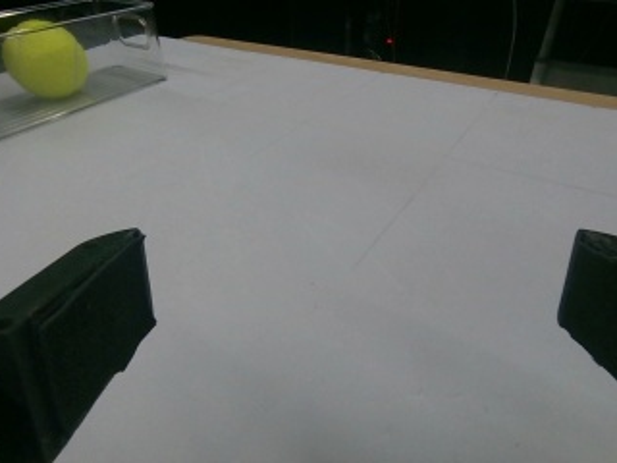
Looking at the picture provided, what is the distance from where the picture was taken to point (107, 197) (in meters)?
0.262

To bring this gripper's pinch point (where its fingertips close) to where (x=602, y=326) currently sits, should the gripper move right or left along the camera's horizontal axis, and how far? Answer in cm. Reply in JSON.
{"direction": "right", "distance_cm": 4.4}

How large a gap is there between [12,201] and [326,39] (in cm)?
144.1

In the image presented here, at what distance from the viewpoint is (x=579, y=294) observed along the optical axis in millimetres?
81

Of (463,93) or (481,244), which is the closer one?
(481,244)

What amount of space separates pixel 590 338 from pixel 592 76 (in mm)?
1606

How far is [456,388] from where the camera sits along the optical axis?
0.491 ft

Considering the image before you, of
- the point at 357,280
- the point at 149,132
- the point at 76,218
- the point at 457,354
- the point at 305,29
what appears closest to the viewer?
the point at 457,354

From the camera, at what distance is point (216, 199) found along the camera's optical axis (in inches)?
10.06

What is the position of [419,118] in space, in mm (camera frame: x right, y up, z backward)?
(91, 92, -339)

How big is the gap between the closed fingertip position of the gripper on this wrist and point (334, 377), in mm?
64

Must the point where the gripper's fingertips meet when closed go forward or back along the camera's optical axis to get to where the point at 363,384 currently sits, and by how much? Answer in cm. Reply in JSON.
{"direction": "forward", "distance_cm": 4.1}

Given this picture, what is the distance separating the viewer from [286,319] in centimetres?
17.9

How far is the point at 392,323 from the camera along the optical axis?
0.574 ft

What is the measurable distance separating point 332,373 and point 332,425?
2.0 cm

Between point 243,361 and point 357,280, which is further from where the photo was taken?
point 357,280

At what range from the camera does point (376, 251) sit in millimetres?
211

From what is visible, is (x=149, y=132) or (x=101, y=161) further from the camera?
(x=149, y=132)

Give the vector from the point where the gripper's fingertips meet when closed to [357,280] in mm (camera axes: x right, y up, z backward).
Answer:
(11, -16, -83)

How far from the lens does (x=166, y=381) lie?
0.157 m

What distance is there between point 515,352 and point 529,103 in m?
0.276

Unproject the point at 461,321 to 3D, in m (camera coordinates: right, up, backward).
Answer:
(0.064, -0.038, -0.174)

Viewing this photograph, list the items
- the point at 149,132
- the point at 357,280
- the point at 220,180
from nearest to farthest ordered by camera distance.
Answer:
the point at 357,280 < the point at 220,180 < the point at 149,132

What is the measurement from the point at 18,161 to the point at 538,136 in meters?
0.383

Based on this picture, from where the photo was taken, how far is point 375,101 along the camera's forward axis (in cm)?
37.4

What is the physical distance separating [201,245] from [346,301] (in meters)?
0.084

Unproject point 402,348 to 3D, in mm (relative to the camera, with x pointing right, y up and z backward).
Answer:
(37, -46, -165)
